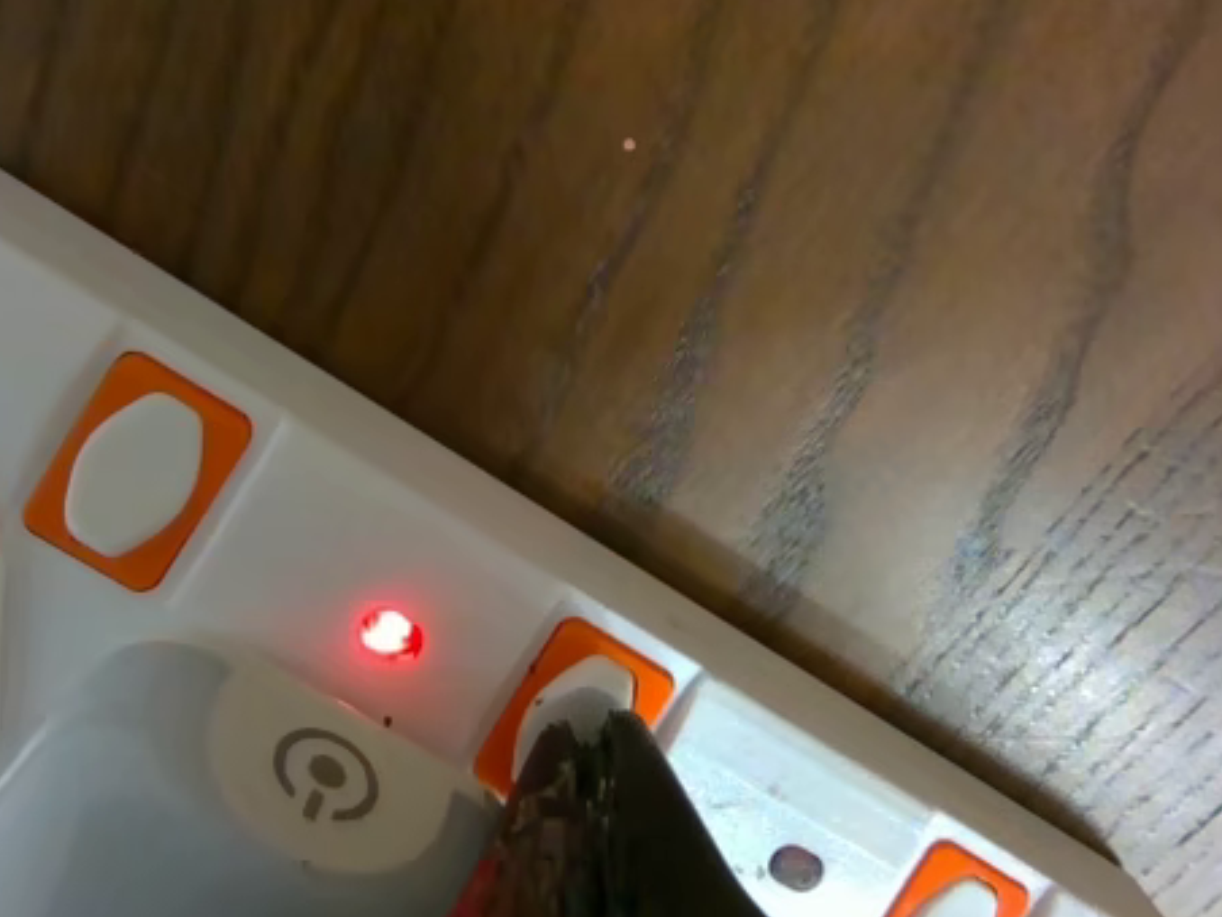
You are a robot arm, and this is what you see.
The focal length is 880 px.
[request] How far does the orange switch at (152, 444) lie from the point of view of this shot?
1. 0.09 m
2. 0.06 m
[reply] 1. 0.09 m
